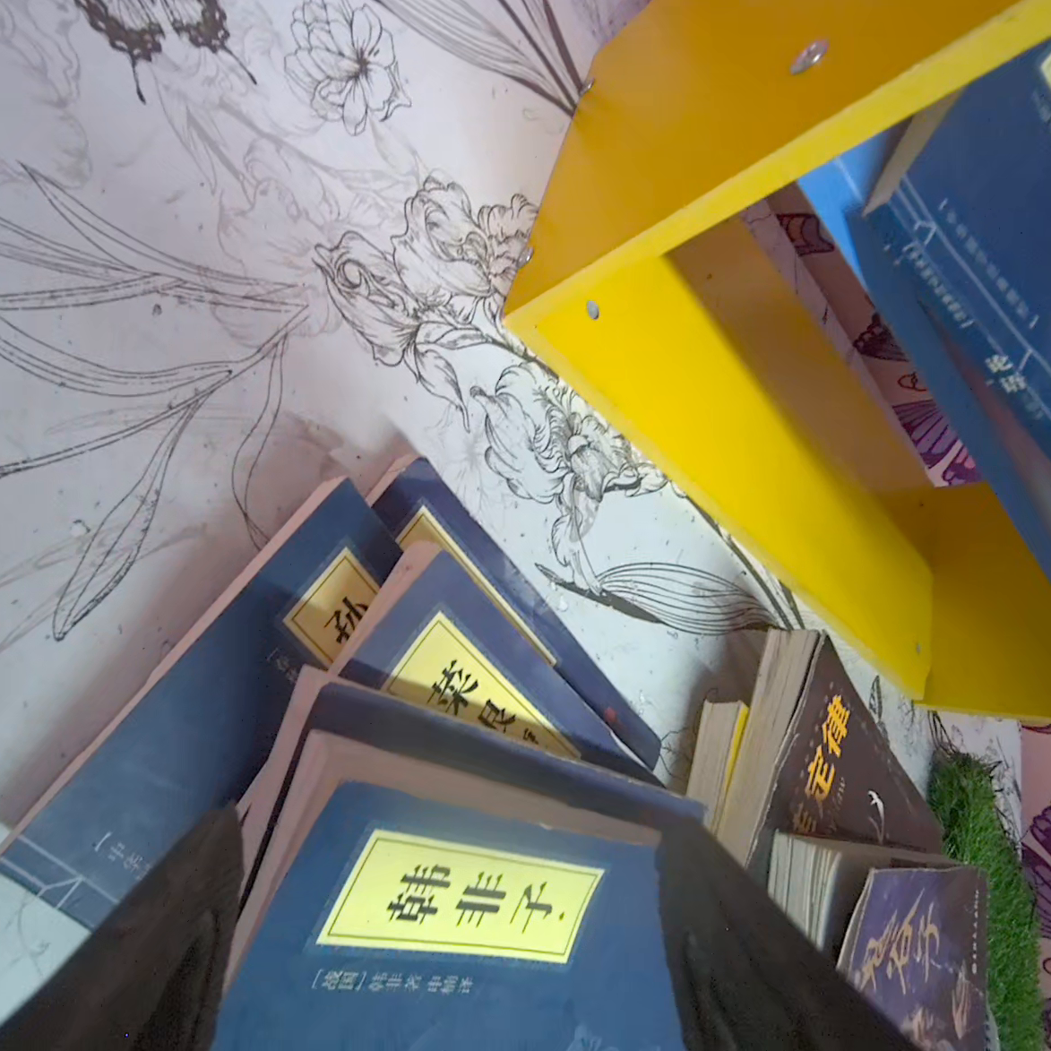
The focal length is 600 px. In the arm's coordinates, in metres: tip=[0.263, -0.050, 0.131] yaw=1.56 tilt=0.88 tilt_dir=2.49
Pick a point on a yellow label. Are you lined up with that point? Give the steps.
Yellow label: pixel (430, 894)
Spot straight below the gripper: (228, 751)
Gap right in the image ≈ 0.040 m
Gap up in the image ≈ -0.032 m
Image right, in the arm's axes = (cos(yaw), sin(yaw)) = (cos(1.56), sin(1.56)) = (0.011, 1.000)
Image up, in the arm's axes = (-sin(yaw), cos(yaw)) = (-1.000, 0.011)
Move = gap right * image right + gap up * image up = 0.040 * (0.011, 1.000) + (-0.032) * (-1.000, 0.011) = (0.032, 0.040) m
New position = tip + move = (0.263, -0.050) + (0.032, 0.040) = (0.295, -0.010) m
Distance to move = sqrt(0.032^2 + 0.040^2) = 0.051 m
Lined up (within 0.02 m)? 0.051 >= 0.02, so no
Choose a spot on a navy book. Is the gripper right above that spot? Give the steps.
Navy book: pixel (442, 652)
Spot straight below the gripper: (228, 751)
Gap right in the image ≈ 0.059 m
Gap up in the image ≈ 0.026 m
Image right, in the arm's axes = (cos(yaw), sin(yaw)) = (cos(1.56), sin(1.56)) = (0.011, 1.000)
Image up, in the arm's axes = (-sin(yaw), cos(yaw)) = (-1.000, 0.011)
Move = gap right * image right + gap up * image up = 0.059 * (0.011, 1.000) + 0.026 * (-1.000, 0.011) = (-0.025, 0.059) m
New position = tip + move = (0.263, -0.050) + (-0.025, 0.059) = (0.238, 0.009) m
Distance to move = sqrt((-0.025)^2 + 0.059^2) = 0.064 m
Lined up (within 0.02 m)? 0.064 >= 0.02, so no
